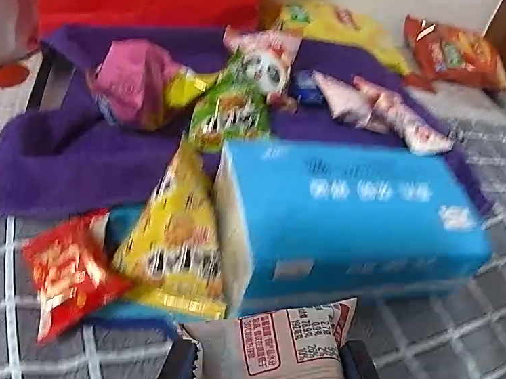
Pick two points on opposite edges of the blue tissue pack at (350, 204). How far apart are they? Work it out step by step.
Actual size ≈ 9.0 cm
Endpoints: (343, 145), (361, 297)
Apparent size = √((361 - 343)² + (297 - 145)²) = 153 px
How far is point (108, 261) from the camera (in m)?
0.21
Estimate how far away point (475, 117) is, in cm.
47.6
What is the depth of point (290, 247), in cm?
19.0
